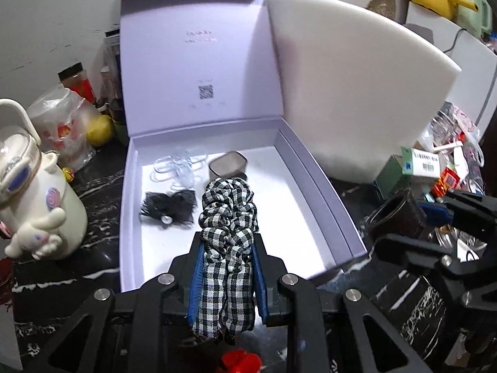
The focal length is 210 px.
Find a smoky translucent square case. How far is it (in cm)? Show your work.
Location: (228, 164)
Endpoints: (208, 166), (246, 165)
Apparent span = sqrt((246 - 208)^2 + (166 - 165)^2) = 38 px
Real span ≈ 4.4 cm
Depth = focal length * real span / apparent span = 210 * 4.4 / 38 = 24.3 cm
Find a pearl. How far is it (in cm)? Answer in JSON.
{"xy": [166, 219], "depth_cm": 22.6}
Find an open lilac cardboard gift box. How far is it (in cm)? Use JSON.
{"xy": [327, 206], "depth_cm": 22.4}
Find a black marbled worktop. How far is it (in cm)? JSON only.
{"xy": [102, 189], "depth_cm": 27.8}
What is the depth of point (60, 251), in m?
0.178
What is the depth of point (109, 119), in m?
0.321
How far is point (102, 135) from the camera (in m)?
0.315
